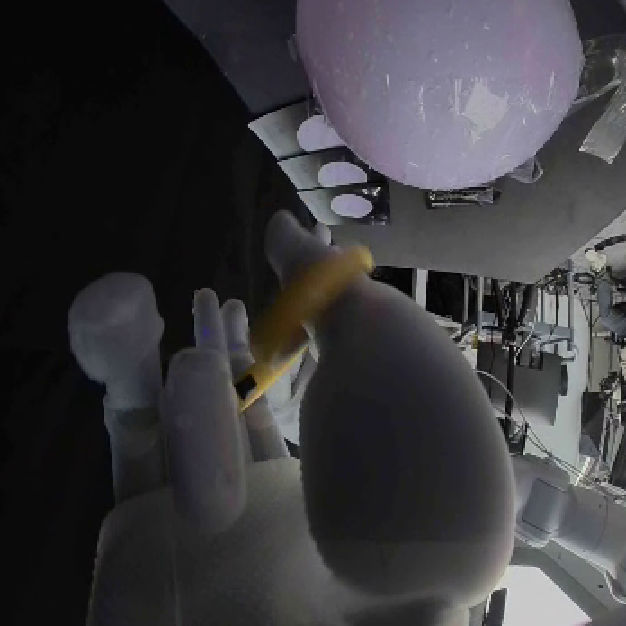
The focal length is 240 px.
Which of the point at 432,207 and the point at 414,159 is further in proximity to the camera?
the point at 432,207

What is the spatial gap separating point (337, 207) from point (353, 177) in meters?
0.101

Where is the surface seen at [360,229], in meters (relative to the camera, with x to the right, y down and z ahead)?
(0.118, -0.166, 0.582)

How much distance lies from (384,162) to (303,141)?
0.779ft

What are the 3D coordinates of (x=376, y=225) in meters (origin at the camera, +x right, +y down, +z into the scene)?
(0.150, -0.165, 0.549)

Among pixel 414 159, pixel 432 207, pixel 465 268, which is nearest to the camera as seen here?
pixel 414 159

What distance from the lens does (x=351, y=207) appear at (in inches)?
19.29

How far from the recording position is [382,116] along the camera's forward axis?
4.27 inches

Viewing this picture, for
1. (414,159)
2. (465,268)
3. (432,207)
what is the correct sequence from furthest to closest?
(465,268)
(432,207)
(414,159)

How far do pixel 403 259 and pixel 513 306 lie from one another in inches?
17.56

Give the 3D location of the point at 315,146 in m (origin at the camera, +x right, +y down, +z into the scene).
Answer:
(0.006, -0.204, 0.341)

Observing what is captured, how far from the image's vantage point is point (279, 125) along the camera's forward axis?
0.995ft

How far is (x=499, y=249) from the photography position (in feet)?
1.571

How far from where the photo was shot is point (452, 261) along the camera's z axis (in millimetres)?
611

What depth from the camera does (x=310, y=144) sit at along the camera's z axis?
0.338 m

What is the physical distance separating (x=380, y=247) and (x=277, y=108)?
436 mm

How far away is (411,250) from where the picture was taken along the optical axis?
0.624m

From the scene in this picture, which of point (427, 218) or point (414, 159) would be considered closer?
point (414, 159)

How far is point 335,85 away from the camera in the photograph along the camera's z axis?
0.111 meters

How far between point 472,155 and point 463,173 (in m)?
0.015

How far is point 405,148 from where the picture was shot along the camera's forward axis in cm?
12.0

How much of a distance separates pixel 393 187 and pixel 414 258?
28.7 centimetres
